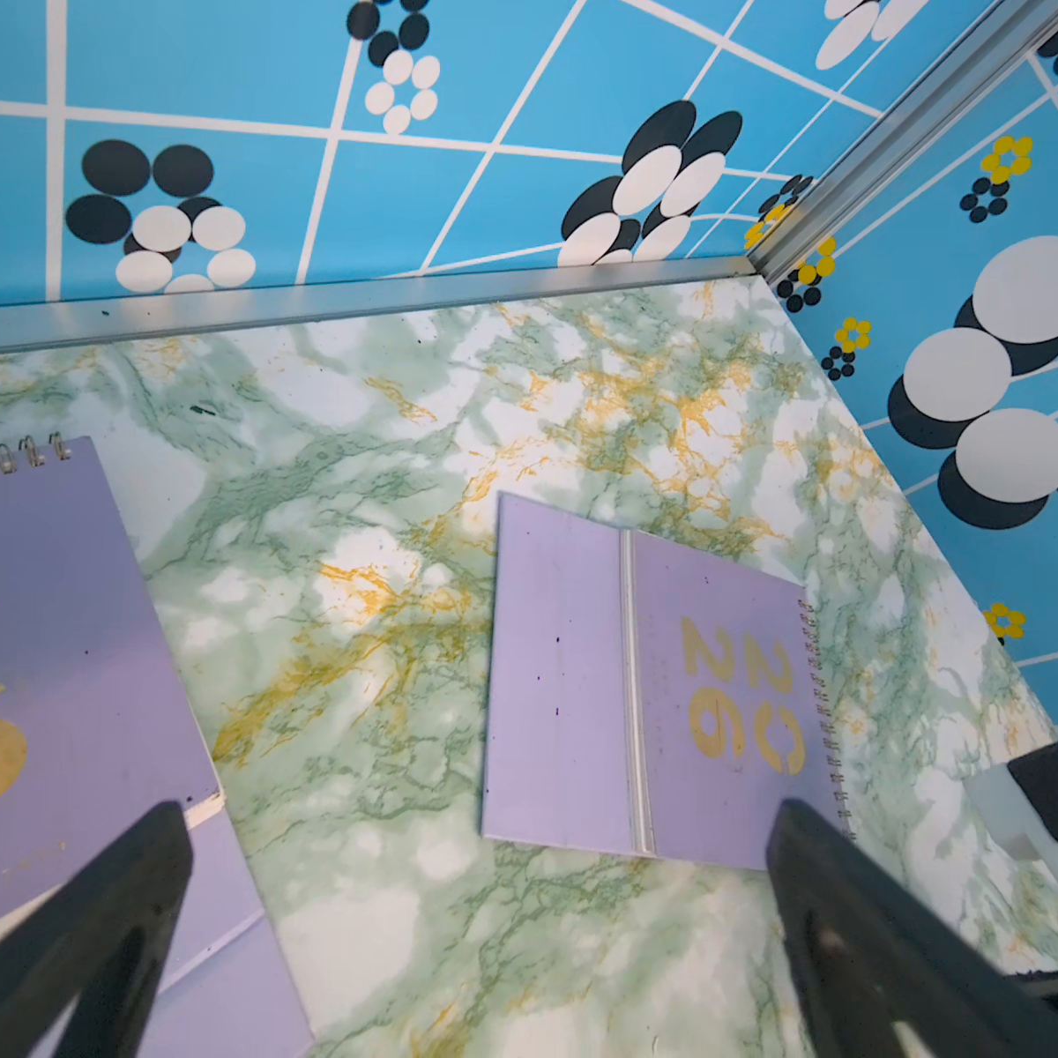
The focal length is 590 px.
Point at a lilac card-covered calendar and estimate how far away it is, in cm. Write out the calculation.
Location: (660, 729)
Endpoints: (653, 855), (688, 549)
Size in the image = √((688 - 653)² + (855 - 549)²) = 308 px
Real size ≈ 15.9 cm
Distance from the camera = focal length × real size / size in the image = 590 × 15.9 / 308 = 30.5 cm
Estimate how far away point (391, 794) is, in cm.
23.2
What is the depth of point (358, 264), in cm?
35.1
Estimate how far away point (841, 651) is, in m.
0.391
